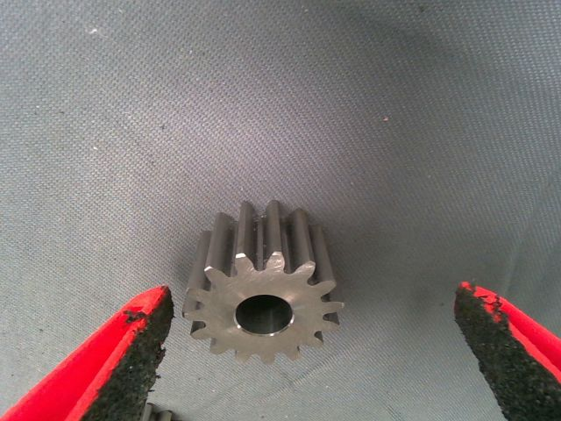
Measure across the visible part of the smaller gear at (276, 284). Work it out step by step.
Physical size ≈ 3.6 cm
Opposite edges: (194, 264), (328, 297)
Apparent size = √((328 - 194)² + (297 - 264)²) = 138 px
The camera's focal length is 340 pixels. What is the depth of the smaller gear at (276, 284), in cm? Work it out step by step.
Depth = focal length · physical size / apparent size = 340 · 3.6 / 138 = 8.9 cm
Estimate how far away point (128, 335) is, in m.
0.07
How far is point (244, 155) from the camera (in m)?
0.09
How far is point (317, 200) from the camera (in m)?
0.10
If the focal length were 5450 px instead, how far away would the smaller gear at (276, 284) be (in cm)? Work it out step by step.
Depth = focal length · physical size / apparent size = 5450 · 3.6 / 138 = 142.2 cm
